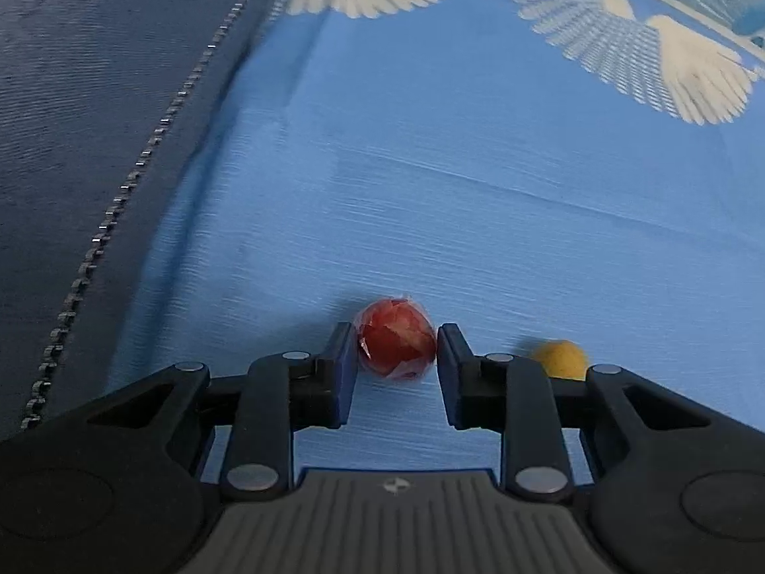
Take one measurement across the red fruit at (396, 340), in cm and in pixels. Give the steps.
Physical size: about 2.6 cm
Endpoints: (390, 298), (403, 379)
Apparent size = sqrt((403 - 390)^2 + (379 - 298)^2) = 82 px
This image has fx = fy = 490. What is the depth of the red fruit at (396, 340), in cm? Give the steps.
Distance from the camera = focal length * physical size / apparent size = 490 * 2.6 / 82 = 15.5 cm
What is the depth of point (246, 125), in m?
0.230
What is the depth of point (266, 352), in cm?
17.9
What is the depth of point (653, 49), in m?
0.366
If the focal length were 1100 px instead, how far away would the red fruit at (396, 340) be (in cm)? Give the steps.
Distance from the camera = focal length * physical size / apparent size = 1100 * 2.6 / 82 = 34.9 cm
